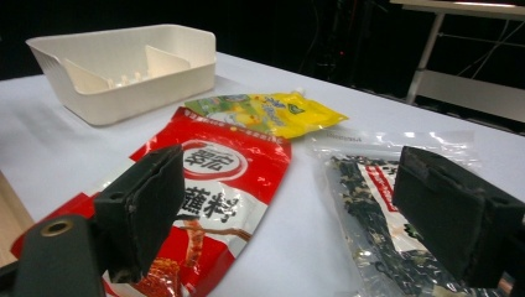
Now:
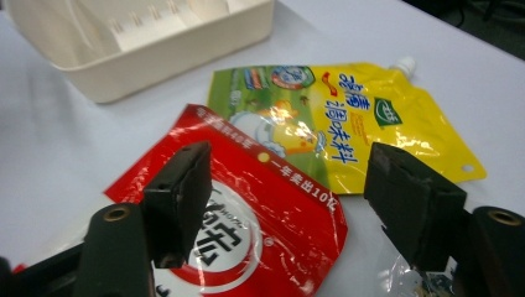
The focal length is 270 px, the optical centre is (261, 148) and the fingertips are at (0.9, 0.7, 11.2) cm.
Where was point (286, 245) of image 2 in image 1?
[260, 160]
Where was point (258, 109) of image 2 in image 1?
[222, 110]
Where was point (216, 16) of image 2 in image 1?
[182, 69]
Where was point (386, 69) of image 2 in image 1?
[290, 94]
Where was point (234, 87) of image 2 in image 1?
[202, 104]
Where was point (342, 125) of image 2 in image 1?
[273, 114]
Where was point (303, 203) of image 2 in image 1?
[264, 144]
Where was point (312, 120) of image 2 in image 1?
[256, 112]
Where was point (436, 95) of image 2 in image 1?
[318, 100]
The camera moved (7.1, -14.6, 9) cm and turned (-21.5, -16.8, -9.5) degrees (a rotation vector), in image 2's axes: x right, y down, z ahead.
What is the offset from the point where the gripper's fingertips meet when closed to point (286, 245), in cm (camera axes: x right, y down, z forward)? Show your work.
In image 1: (260, 160)
Lens distortion: small
With the camera's turn undone = (260, 160) rotated by (21.5, 16.8, 9.5) degrees = (351, 60)
Parallax in y = 60 − 245 = -185 px
Pixels from centre = 60 − 148 = -88 px
Depth = (focal length × move down − pixels from centre × move ahead) / parallax = (270 × (-14.6) − (-88) × 9) / (-185) = (-3942 − (-792)) / (-185) = -3150 / (-185) = 17.0 cm
Right of the camera = (x − centre x) × depth / focal length = (286 − 261) × 17.0 / 270 = 1.6 cm
Down from the camera = (y − centre y) × depth / focal length = (245 − 148) × 17.0 / 270 = 6.1 cm
Offset = (right, down, depth) − fingertips = (1.6, 6.1, 17.0) − (0.9, 0.7, 11.2) = (0.7, 5.4, 5.8) cm
Between the fingers? no
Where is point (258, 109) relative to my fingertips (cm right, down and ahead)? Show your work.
In image 1: (222, 110)
Lens distortion: small
With the camera's turn undone = (222, 110) rotated by (21.5, 16.8, 9.5) degrees = (320, -6)
Parallax in y = -6 − 109 = -115 px
Pixels from centre = -6 − 148 = -154 px
Depth = (focal length × move down − pixels from centre × move ahead) / parallax = (270 × (-14.6) − (-154) × 9) / (-115) = (-3942 − (-1386)) / (-115) = -2556 / (-115) = 22.2 cm
Right of the camera = (x − centre x) × depth / focal length = (258 − 261) × 22.2 / 270 = -0.2 cm
Down from the camera = (y − centre y) × depth / focal length = (109 − 148) × 22.2 / 270 = -3.2 cm
Offset = (right, down, depth) − fingertips = (-0.2, -3.2, 22.2) − (0.9, 0.7, 11.2) = (-1.1, -3.9, 11.0) cm
Between the fingers? no
